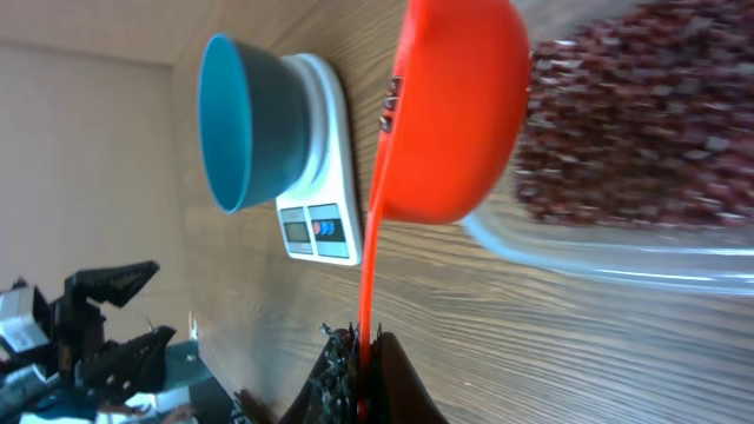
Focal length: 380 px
Compared with the jaws, is the white scale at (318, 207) on the left or the right? left
What's the depth to the white scale? [cm] 39.5 cm
